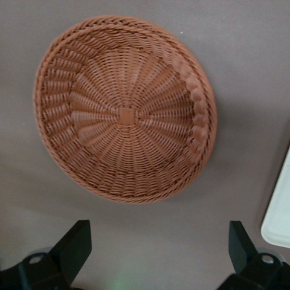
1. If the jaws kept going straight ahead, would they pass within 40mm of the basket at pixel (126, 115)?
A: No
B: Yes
A: No
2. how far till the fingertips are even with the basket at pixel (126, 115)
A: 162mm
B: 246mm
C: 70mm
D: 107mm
B: 246mm
